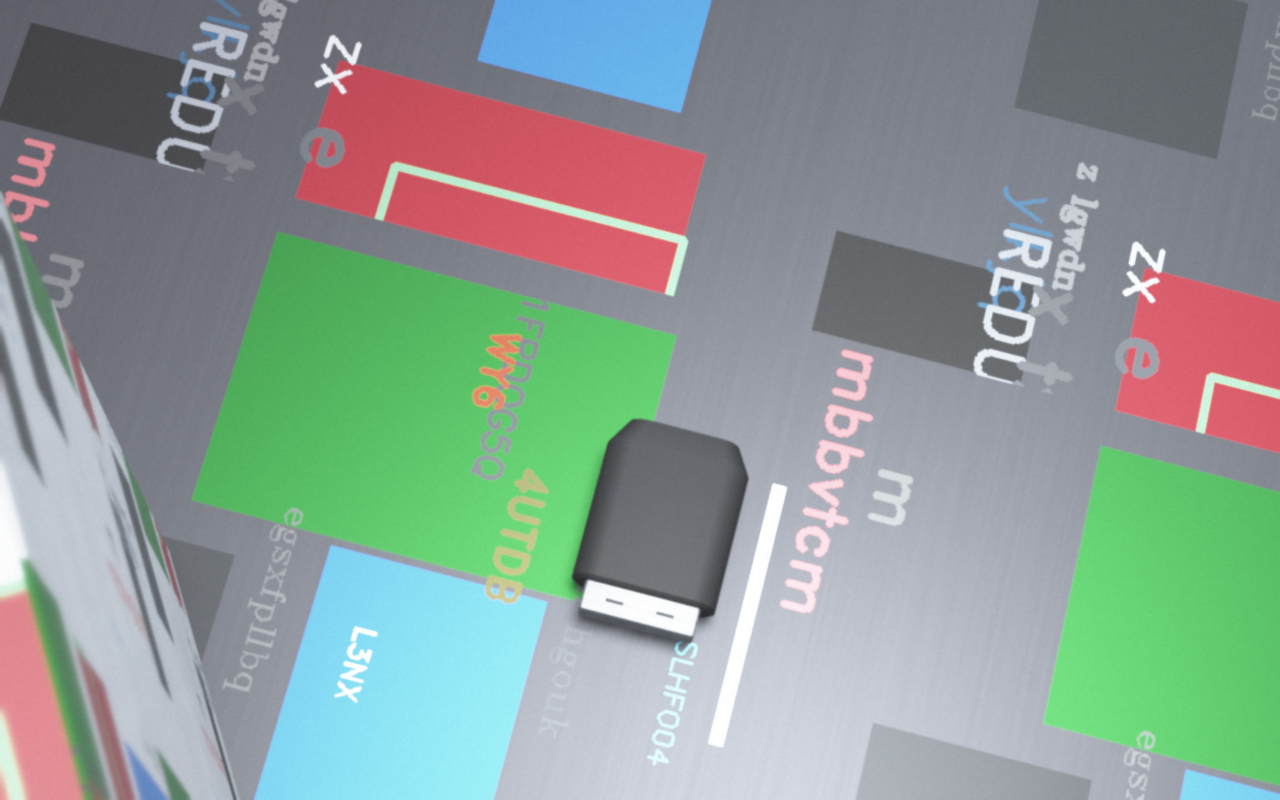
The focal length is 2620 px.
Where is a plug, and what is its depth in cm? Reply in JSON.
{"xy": [660, 529], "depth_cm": 55.4}
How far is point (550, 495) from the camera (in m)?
0.57
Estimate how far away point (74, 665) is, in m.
0.27
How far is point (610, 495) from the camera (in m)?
0.56
